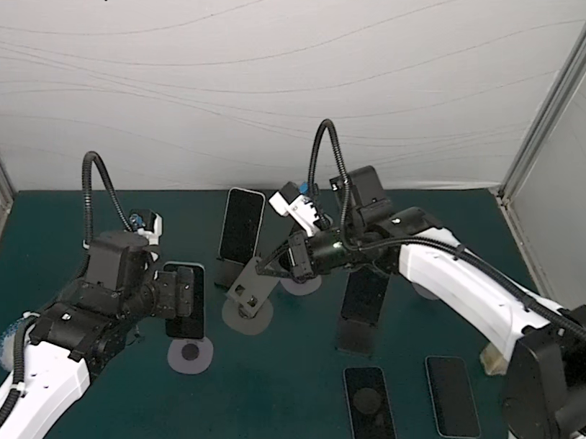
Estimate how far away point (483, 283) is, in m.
0.57
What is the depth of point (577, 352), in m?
0.54
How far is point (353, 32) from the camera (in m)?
0.97
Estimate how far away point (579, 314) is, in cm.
51.3
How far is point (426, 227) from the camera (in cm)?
65.2
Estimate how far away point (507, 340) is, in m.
0.53
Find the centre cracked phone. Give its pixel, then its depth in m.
(371, 417), 0.901 m
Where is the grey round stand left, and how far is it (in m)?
(188, 355), 0.976 m
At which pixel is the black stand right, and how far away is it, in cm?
(348, 339), 101.1 cm
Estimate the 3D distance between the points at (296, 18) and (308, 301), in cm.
54.4
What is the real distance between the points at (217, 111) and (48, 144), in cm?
37.4
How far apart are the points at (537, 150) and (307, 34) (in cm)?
58.7
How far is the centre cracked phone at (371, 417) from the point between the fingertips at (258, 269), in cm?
33.0
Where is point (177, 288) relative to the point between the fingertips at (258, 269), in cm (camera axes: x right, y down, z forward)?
-11.6, 2.0, -10.1
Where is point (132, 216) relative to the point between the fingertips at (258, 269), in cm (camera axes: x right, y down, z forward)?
-16.9, -7.6, -14.6
